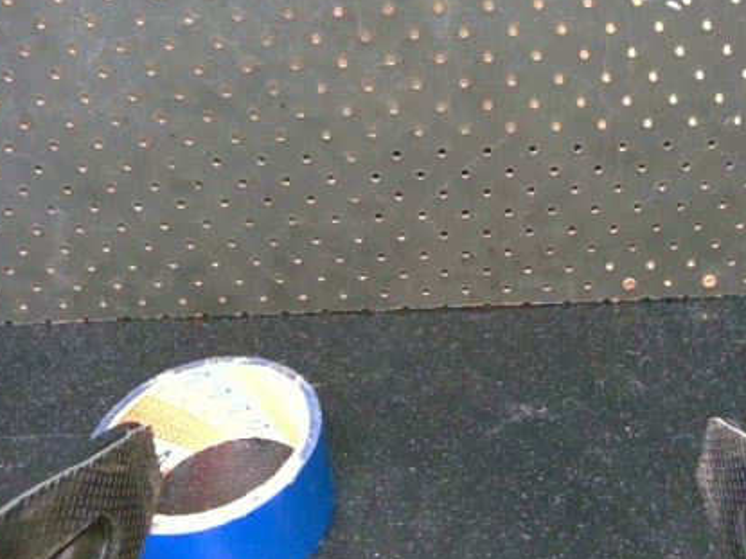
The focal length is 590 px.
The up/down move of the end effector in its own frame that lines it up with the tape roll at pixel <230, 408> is 12cm down.
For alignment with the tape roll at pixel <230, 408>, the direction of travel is left.
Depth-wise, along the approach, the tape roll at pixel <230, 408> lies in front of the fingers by 13cm.
